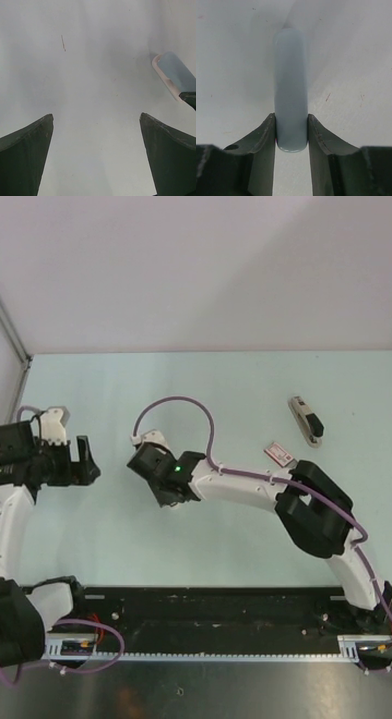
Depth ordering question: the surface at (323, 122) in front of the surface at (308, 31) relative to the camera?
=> no
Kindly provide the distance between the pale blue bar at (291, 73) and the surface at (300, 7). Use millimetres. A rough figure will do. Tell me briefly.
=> Around 70 millimetres, point to point.
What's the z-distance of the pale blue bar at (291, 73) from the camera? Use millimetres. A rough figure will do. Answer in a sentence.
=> That's 140 millimetres.
